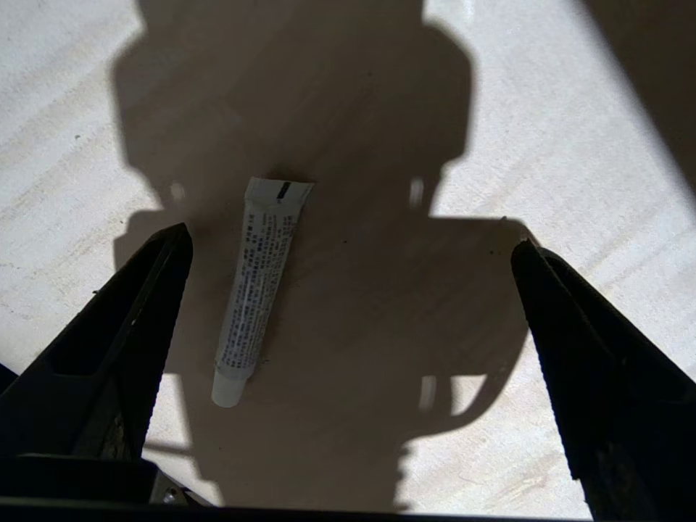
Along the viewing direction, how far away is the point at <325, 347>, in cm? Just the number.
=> 15.2
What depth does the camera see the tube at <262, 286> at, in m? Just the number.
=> 0.137
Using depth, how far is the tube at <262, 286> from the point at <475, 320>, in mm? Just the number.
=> 69
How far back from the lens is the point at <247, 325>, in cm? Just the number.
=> 14.2
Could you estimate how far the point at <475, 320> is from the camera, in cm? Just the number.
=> 15.3
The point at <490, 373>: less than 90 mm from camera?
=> No
